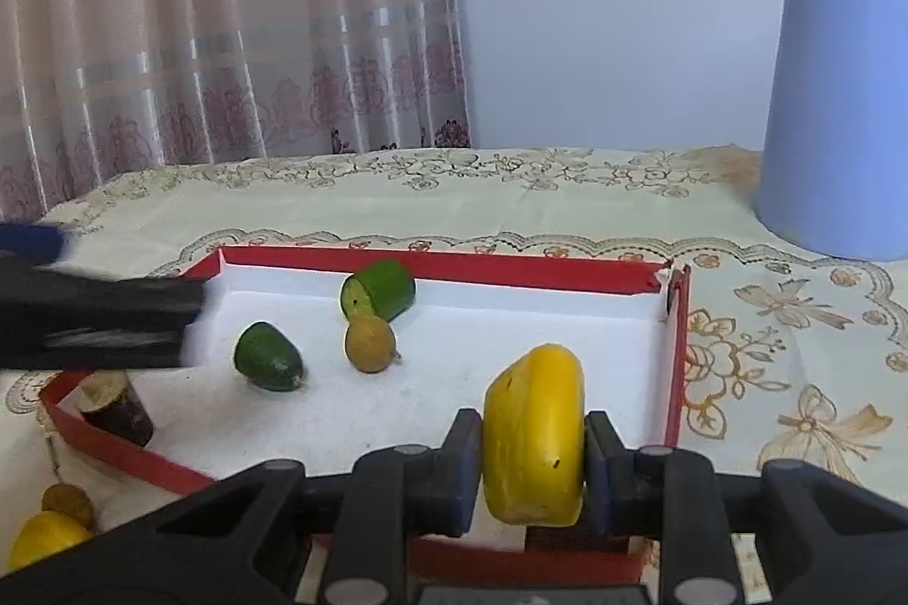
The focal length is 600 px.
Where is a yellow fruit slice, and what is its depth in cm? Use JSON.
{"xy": [535, 435], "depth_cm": 12.0}
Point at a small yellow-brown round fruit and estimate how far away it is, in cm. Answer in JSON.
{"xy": [370, 344], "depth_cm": 29.2}
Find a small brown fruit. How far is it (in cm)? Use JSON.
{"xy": [68, 499], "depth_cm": 19.4}
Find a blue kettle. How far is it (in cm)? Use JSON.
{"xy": [870, 100], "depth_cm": 35.3}
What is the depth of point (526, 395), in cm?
12.8
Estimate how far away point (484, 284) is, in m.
0.350
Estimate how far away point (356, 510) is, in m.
0.074
